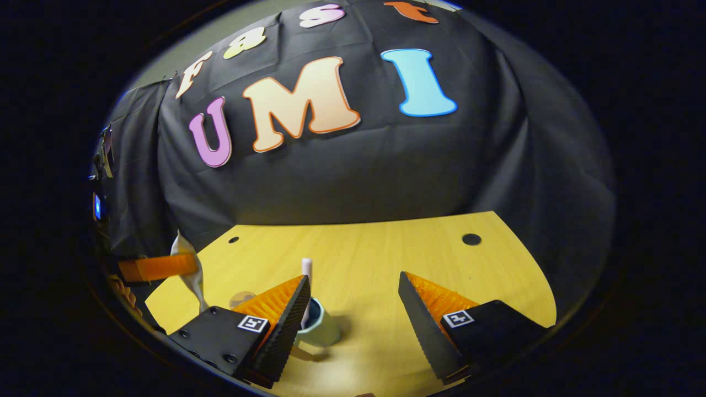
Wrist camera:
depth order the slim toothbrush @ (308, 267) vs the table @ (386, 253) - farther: the table
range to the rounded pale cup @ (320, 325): 16.6 centimeters
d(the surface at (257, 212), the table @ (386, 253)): 51.0 centimeters
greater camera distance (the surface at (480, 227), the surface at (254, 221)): the surface at (254, 221)
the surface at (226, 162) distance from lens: 51.8 centimeters
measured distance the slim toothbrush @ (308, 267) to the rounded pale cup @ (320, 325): 9.0 centimeters
